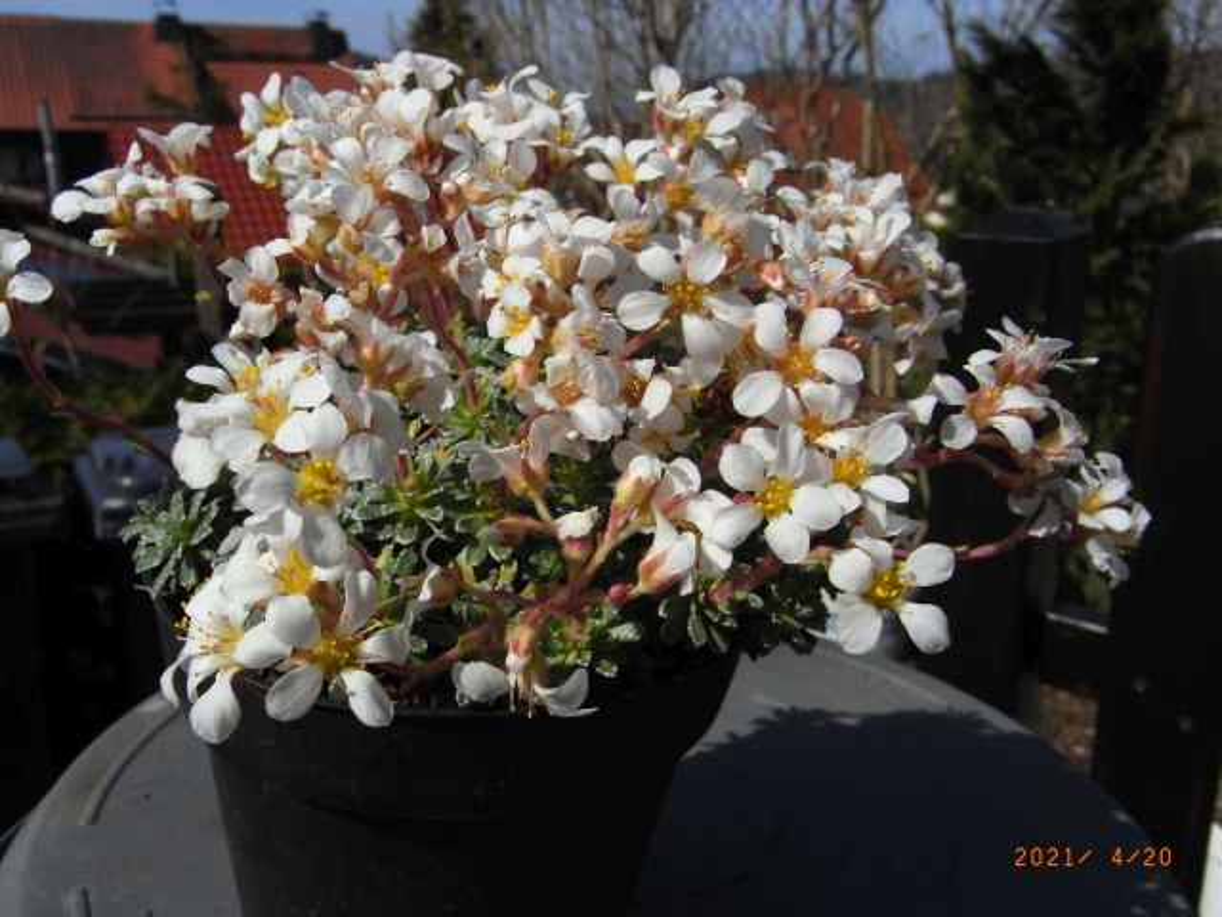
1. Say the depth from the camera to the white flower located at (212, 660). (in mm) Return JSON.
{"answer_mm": 326}
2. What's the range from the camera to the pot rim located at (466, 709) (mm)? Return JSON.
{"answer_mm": 337}
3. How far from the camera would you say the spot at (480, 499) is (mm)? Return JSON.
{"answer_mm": 343}
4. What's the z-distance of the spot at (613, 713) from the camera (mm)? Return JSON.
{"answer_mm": 346}
